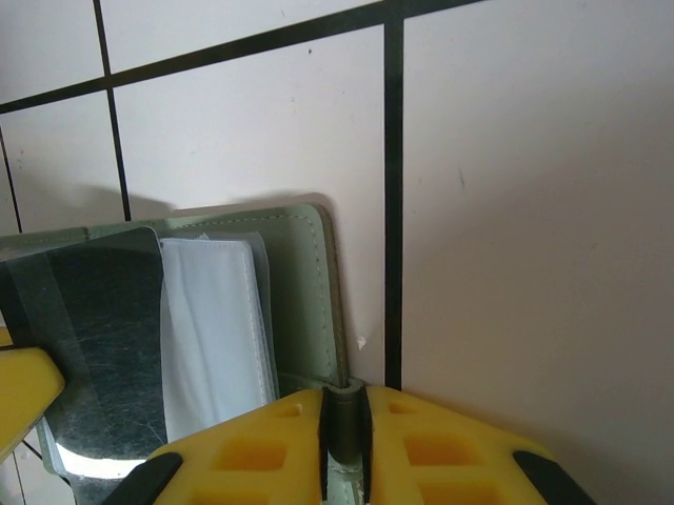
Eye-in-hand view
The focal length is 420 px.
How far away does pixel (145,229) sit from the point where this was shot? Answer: about 4.3 in
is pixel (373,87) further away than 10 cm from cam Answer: no
